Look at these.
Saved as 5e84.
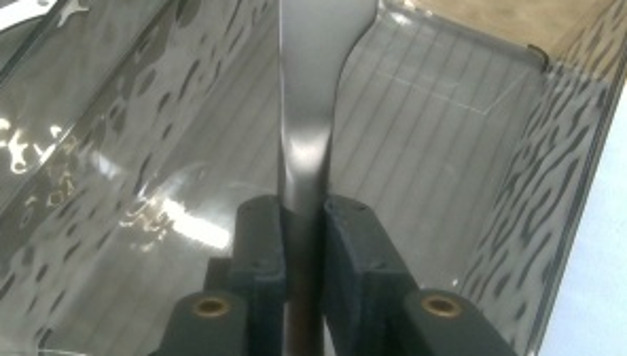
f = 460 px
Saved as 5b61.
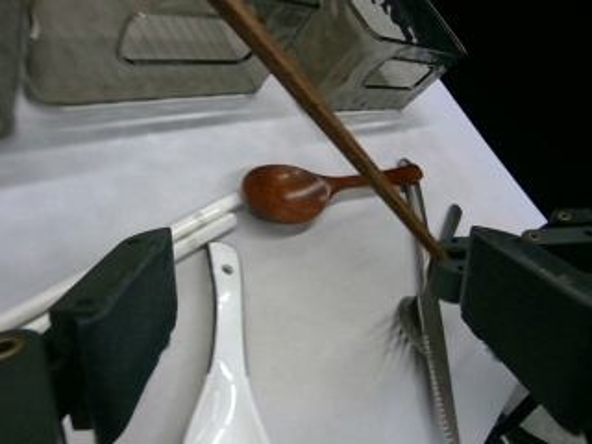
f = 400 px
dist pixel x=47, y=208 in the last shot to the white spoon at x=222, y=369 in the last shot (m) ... 0.104
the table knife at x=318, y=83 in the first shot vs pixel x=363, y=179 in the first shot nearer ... table knife at x=318, y=83 in the first shot
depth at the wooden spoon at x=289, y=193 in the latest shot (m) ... 0.235
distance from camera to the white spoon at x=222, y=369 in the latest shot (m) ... 0.170
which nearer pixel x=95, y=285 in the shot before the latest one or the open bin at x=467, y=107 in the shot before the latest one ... pixel x=95, y=285 in the shot before the latest one
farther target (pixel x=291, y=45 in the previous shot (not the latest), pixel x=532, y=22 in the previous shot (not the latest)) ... pixel x=532, y=22 in the previous shot (not the latest)
